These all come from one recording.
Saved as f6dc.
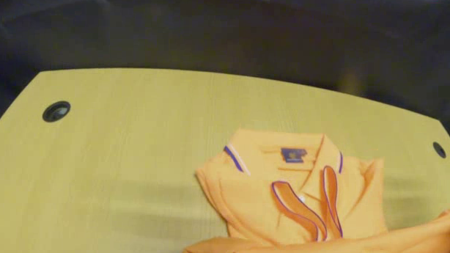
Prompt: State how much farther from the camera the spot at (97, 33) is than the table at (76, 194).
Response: around 2.6 inches

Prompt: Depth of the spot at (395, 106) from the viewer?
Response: around 21.9 inches

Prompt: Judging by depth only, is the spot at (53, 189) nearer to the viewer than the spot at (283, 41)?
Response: yes

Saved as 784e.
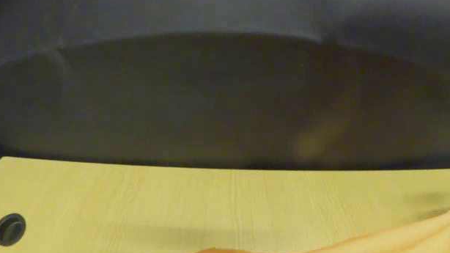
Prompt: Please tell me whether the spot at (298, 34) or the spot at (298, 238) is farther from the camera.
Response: the spot at (298, 238)

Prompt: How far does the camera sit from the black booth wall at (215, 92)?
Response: around 11.2 inches

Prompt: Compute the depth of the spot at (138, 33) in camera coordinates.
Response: around 9.4 inches

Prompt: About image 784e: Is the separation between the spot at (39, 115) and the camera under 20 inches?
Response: yes

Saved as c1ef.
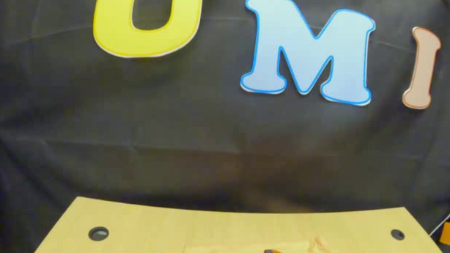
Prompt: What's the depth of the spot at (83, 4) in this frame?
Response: around 21.1 inches

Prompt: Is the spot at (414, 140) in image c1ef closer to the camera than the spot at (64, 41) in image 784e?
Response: no

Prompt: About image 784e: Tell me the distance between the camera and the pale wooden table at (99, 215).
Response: around 11.4 inches

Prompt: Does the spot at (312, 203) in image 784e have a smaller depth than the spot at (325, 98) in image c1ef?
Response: yes

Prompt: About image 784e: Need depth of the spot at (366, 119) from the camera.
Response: around 12.5 inches

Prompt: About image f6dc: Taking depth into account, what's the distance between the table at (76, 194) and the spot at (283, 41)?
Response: around 19.7 inches

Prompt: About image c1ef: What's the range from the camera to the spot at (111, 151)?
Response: around 24.5 inches

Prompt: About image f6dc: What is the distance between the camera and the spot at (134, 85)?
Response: around 19.5 inches

